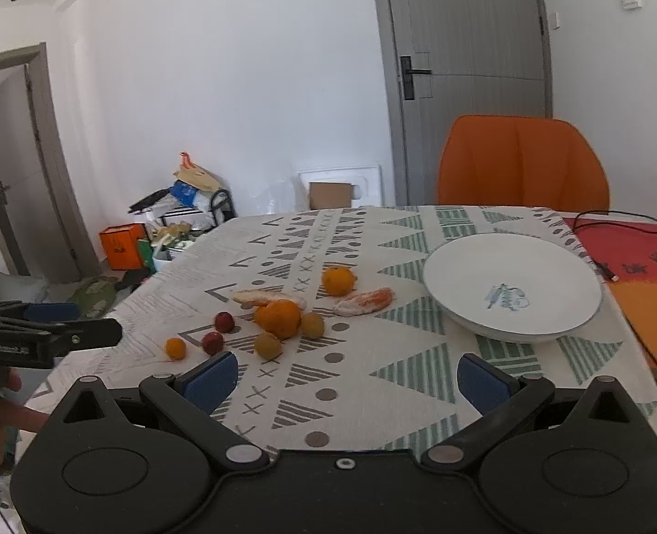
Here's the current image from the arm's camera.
**Question:** Quick check: how far is the point at (103,197) from the point at (583,208)?
(A) 9.6 feet (B) 14.5 feet
**Answer:** A

**Question:** The point at (583,208) closer than 1 foot to the lens?
(A) No (B) Yes
**Answer:** A

**Question:** Is the point at (120,88) farther from the camera than the point at (103,197), or is it the other way around?
(A) the point at (120,88) (B) the point at (103,197)
**Answer:** B

**Question:** Could you work out the distance between the point at (528,95) and the point at (543,211)?
(A) 3.0 feet (B) 4.2 feet (C) 6.1 feet
**Answer:** B

**Question:** How far does the camera sit from the point at (595,167)?
(A) 5.0 feet (B) 2.1 feet (C) 3.3 feet
**Answer:** B

**Question:** How much farther than the point at (543,211) is the point at (362,110) from the camera?
(A) 3.6 feet (B) 2.2 feet
**Answer:** A

**Question:** If I'm looking through this camera, how far away is the point at (528,95)?
(A) 4.5 feet (B) 2.2 feet
**Answer:** A

**Question:** distance from the point at (120,88) to the point at (362,110)?
(A) 5.5 feet (B) 11.1 feet (C) 2.7 feet (D) 22.5 feet
**Answer:** A

